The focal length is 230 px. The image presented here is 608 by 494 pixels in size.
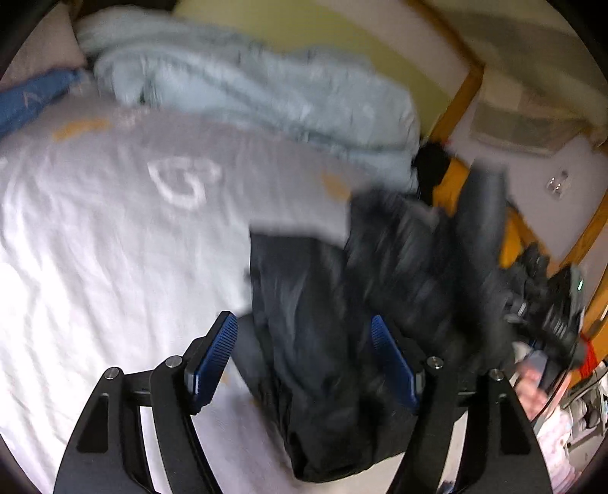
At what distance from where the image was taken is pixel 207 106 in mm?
454

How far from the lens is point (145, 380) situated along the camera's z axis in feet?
0.201

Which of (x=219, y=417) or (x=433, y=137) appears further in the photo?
(x=433, y=137)

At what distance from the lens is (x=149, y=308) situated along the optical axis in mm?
151

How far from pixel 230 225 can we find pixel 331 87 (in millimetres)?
593

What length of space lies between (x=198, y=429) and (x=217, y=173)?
33.7cm

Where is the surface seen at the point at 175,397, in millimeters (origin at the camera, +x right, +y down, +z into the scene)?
(-37, 43, 52)

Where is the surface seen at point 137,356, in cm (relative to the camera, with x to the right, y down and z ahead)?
(-11.5, 7.2, 12.2)

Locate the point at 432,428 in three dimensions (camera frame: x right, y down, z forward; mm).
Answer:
(34, 45, 41)

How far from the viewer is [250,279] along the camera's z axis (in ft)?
0.712

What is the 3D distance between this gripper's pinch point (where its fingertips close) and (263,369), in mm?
69

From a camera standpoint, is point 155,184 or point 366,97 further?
point 366,97

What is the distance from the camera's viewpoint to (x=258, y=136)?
509 millimetres

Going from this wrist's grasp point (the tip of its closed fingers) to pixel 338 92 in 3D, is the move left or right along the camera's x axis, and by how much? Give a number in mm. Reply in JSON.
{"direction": "right", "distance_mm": 110}

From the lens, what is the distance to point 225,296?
200mm

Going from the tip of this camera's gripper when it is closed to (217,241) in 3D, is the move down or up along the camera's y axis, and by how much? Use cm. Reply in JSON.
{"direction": "up", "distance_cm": 4.6}

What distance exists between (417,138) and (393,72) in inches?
17.10

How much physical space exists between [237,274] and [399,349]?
178 millimetres

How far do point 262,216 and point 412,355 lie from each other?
266 millimetres

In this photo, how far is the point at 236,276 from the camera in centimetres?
22.2

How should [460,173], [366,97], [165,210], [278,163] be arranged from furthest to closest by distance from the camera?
[460,173], [366,97], [278,163], [165,210]

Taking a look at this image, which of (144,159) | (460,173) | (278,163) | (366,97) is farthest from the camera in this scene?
(460,173)

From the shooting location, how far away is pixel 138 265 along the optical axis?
6.66 inches

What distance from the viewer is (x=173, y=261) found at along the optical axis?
0.194 metres

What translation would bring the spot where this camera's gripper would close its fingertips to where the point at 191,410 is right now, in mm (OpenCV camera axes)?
(-36, 17, -73)

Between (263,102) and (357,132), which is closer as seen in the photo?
(263,102)

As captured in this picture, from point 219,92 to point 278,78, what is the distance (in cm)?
20.0
